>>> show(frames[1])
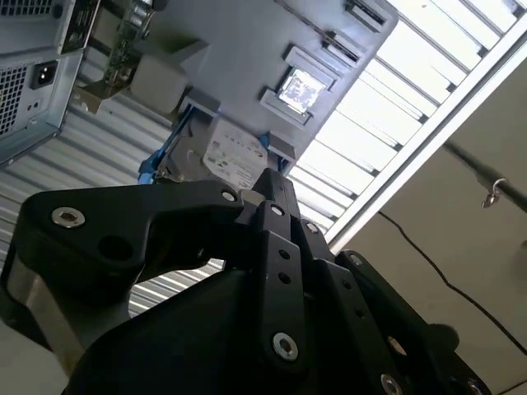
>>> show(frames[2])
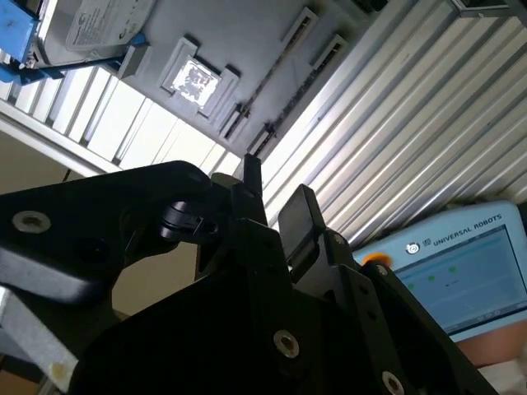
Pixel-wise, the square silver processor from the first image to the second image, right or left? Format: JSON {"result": "left"}
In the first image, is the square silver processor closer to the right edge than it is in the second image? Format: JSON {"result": "yes"}
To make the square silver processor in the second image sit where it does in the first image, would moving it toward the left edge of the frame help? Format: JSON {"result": "no"}
